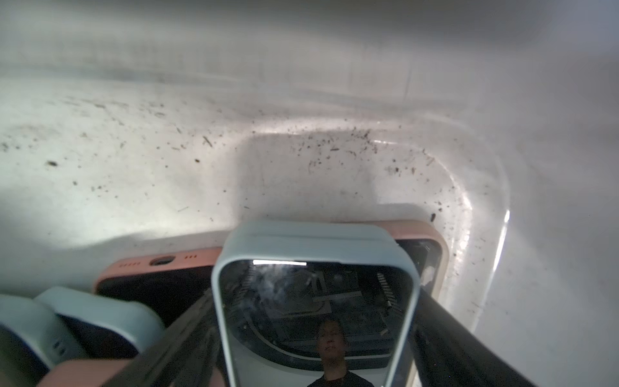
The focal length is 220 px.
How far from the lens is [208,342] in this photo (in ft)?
0.284

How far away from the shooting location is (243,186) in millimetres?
97

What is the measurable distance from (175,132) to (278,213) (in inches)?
2.08

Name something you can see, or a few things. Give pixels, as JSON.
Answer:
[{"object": "phone", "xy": [315, 302]}]

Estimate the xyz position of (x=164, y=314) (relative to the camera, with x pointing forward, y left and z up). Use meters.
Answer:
(0.108, 0.072, -0.061)

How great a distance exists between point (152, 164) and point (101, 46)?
0.039 metres

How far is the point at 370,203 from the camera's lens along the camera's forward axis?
0.105 metres

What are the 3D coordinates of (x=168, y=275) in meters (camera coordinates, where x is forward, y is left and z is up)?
(0.101, 0.066, -0.040)

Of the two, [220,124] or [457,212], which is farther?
[457,212]

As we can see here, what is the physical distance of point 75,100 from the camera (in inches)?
3.07

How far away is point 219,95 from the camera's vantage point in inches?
3.18

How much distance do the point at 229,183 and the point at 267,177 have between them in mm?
17

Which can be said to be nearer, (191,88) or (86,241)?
(191,88)

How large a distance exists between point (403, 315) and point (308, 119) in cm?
8.1

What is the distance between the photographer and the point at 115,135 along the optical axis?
84 mm

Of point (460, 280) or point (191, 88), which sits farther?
point (460, 280)

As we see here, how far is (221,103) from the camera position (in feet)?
0.269

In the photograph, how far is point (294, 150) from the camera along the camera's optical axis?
92 mm
